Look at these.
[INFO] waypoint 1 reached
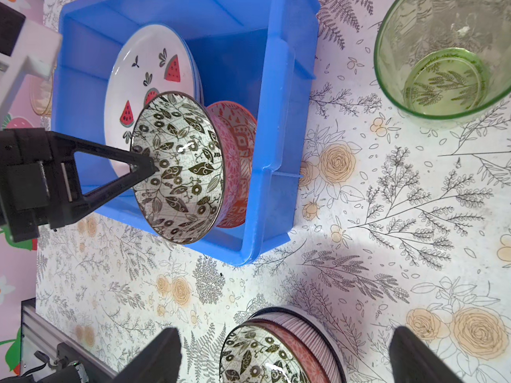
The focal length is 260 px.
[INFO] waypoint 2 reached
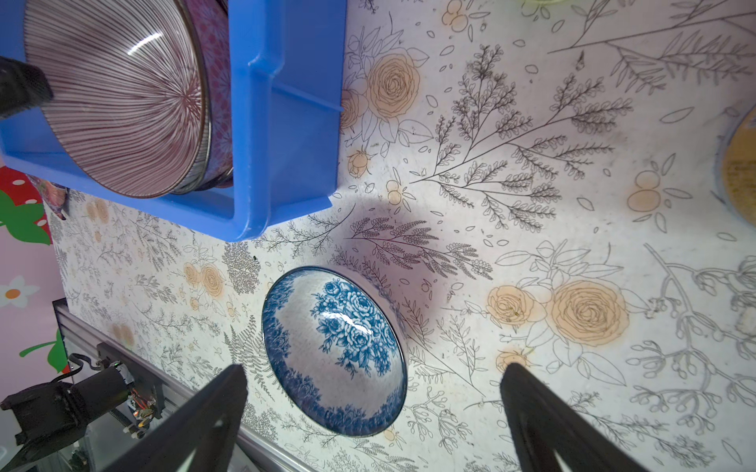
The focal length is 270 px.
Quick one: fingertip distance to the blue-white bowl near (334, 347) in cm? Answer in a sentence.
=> The blue-white bowl near (334, 347) is 14.6 centimeters away.
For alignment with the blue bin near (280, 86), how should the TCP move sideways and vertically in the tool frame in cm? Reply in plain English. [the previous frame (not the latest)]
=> 0.1 centimeters to the left and 6.6 centimeters up in the gripper frame.
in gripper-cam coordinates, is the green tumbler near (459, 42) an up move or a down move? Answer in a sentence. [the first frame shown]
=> It has to go up to point at the green tumbler near (459, 42).
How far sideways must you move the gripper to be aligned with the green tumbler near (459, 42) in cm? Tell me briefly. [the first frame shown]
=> 14.8 centimeters to the right or so.
